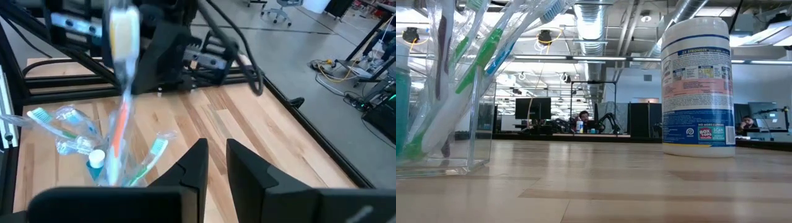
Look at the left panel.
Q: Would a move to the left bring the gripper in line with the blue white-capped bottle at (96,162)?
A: Yes
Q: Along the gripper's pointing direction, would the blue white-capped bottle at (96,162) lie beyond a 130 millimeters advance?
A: Yes
